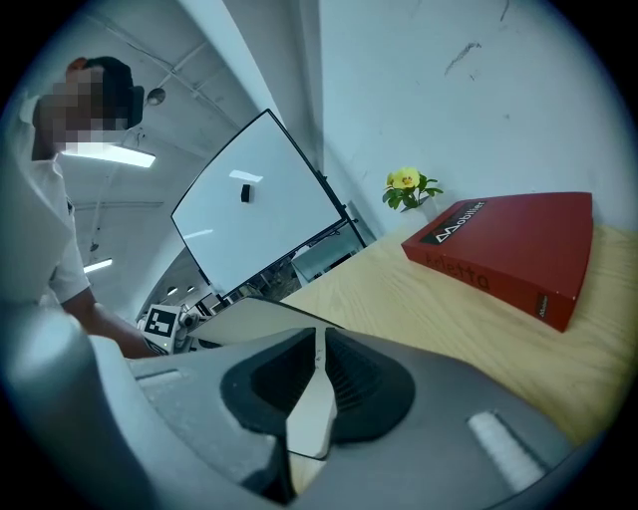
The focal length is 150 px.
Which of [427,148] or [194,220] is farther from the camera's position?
[194,220]

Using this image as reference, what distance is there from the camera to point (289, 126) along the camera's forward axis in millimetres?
739

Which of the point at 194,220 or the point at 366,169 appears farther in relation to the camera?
the point at 194,220

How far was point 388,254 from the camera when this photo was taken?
34.9cm

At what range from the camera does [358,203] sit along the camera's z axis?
3.512 feet

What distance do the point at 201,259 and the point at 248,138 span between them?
98.4 centimetres

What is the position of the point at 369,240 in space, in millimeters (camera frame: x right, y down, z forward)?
(401, -114, 1166)

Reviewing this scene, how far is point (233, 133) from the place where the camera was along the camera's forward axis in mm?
2190

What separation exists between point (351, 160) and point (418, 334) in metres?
0.798

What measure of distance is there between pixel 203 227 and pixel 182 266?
4234 mm

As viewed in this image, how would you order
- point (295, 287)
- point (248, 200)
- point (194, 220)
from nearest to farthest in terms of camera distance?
point (248, 200), point (194, 220), point (295, 287)

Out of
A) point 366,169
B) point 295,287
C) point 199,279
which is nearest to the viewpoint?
point 366,169

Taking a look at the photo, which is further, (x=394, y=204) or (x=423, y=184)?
(x=394, y=204)

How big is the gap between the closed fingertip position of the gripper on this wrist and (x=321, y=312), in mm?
201

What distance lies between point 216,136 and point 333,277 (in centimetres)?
339.7

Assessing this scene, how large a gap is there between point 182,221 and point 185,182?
248.4 centimetres

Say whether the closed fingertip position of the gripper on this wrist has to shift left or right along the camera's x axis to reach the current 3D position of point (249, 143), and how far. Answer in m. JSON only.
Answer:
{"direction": "left", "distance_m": 0.441}

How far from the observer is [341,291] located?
333 millimetres

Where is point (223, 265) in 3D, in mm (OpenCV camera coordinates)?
(-730, 81, 1056)

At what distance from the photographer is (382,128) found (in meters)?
0.338

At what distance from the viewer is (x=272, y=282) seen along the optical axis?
4479mm

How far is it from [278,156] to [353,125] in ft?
1.762

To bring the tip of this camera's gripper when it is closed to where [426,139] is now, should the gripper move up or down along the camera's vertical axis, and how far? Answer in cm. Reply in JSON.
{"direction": "up", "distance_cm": 30.1}

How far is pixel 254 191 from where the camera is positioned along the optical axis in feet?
2.904

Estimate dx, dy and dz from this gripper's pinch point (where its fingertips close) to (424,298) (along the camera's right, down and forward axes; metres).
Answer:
(0.142, 0.003, 0.061)

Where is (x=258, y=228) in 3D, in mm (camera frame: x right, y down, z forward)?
(-393, -173, 947)

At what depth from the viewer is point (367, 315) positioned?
20.9 centimetres
